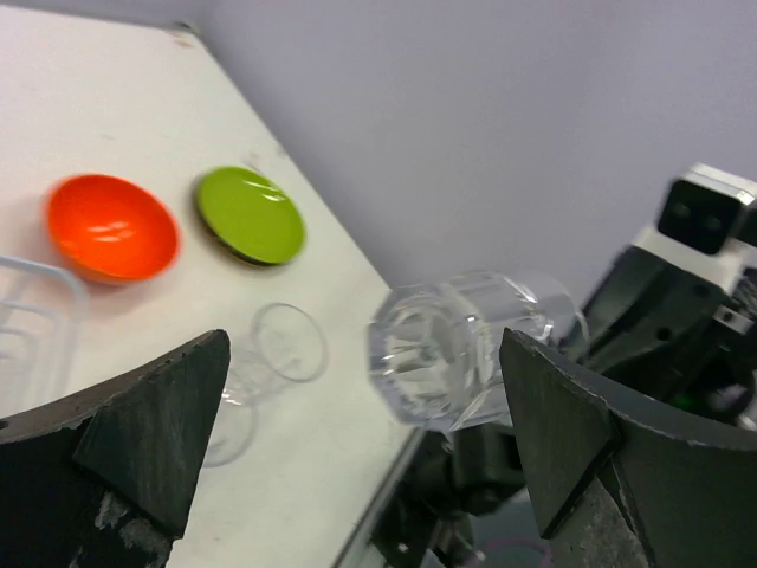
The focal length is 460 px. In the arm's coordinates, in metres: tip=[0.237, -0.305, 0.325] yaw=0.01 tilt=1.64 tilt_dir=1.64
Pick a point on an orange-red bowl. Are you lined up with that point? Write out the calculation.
Orange-red bowl: at (114, 231)
Spot straight below the gripper: below the picture
Error right in the picture ≈ -0.090 m
Error up in the picture ≈ 0.266 m
Picture right, in the arm's axes = (cos(yaw), sin(yaw)) = (cos(0.01), sin(0.01)) = (1.000, 0.010)
Picture up, in the arm's axes = (-sin(yaw), cos(yaw)) = (-0.010, 1.000)
Move = error right * picture right + error up * picture up = -0.090 * (1.000, 0.010) + 0.266 * (-0.010, 1.000) = (-0.093, 0.265) m
Target = tip + move = (0.237, -0.305) + (-0.093, 0.265) = (0.144, -0.040) m
Distance to move = sqrt((-0.093)^2 + 0.265^2) = 0.281 m
Lined up (within 0.02 m)? 0.281 >= 0.02, so no
